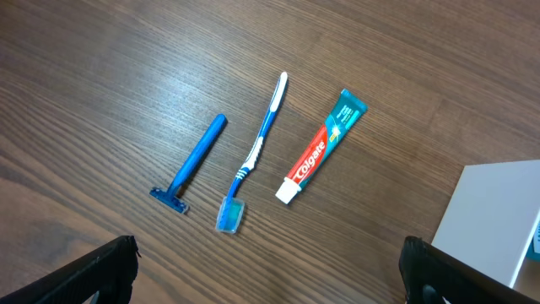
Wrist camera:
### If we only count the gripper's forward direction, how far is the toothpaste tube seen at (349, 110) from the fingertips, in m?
~0.225 meters

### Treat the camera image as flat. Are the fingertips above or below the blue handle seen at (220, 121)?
Below

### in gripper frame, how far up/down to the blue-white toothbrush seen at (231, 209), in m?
Down: 0.106 meters

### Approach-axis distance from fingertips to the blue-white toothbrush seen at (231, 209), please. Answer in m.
~0.158 meters

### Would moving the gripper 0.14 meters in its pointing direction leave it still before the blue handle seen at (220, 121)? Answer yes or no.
Yes

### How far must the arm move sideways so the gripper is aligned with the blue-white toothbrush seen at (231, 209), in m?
Left: 0.040 meters

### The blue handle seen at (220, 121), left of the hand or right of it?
Left

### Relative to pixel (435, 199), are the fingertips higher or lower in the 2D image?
Lower

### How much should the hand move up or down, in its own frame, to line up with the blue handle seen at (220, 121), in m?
Down: 0.028 meters

